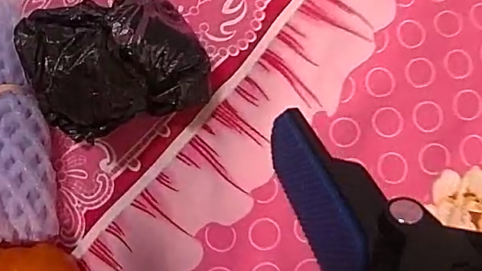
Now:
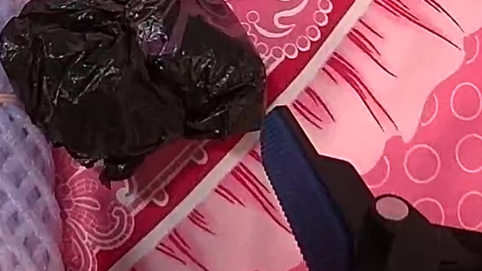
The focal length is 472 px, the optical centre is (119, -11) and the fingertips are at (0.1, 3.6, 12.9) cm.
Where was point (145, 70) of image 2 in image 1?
[118, 53]
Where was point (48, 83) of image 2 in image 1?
[48, 62]
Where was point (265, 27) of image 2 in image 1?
[213, 34]
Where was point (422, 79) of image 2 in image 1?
[340, 67]
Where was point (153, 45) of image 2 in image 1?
[123, 37]
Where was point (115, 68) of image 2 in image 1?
[96, 49]
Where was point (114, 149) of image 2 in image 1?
[97, 111]
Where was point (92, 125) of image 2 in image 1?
[80, 93]
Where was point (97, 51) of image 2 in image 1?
[83, 38]
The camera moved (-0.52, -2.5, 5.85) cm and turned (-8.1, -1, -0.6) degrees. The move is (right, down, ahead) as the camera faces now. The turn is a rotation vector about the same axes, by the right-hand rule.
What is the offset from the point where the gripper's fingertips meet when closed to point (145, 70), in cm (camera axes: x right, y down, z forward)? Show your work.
Match in image 1: (118, 53)
Lens distortion: small
Corrected for the turn = (118, 53) rotated by (8.1, 1, 0.6) degrees = (126, -14)
Parallax in y = -14 - 70 = -84 px
Pixels from centre = -14 - (-11) = -3 px
Depth = (focal length · move down - pixels from centre · move ahead) / parallax = (472 · (-2.5) - (-3) · 5.85) / (-84) = (-1180 - (-17.55)) / (-84) = -1162.45 / (-84) = 13.8 cm
Right of the camera = (x - centre x) · depth / focal length = (145 - 119) · 13.8 / 472 = 0.8 cm
Down from the camera = (y - centre y) · depth / focal length = (70 - (-11)) · 13.8 / 472 = 2.4 cm
Offset = (right, down, depth) - fingertips = (0.8, 2.4, 13.8) - (0.1, 3.6, 12.9) = (0.7, -1.2, 0.9) cm
Between the fingers? maybe
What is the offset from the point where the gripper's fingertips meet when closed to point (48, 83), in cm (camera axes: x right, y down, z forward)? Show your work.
Match in image 1: (48, 62)
Lens distortion: small
Corrected for the turn = (48, 62) rotated by (8.1, 1, 0.6) degrees = (57, -6)
Parallax in y = -6 - 83 = -89 px
Pixels from centre = -6 - (-11) = 5 px
Depth = (focal length · move down - pixels from centre · move ahead) / parallax = (472 · (-2.5) - 5 · 5.85) / (-89) = (-1180 - 29.25) / (-89) = -1209.25 / (-89) = 13.6 cm
Right of the camera = (x - centre x) · depth / focal length = (48 - 119) · 13.6 / 472 = -2.0 cm
Down from the camera = (y - centre y) · depth / focal length = (83 - (-11)) · 13.6 / 472 = 2.7 cm
Offset = (right, down, depth) - fingertips = (-2.0, 2.7, 13.6) - (0.1, 3.6, 12.9) = (-2.1, -0.9, 0.7) cm
Between the fingers? maybe
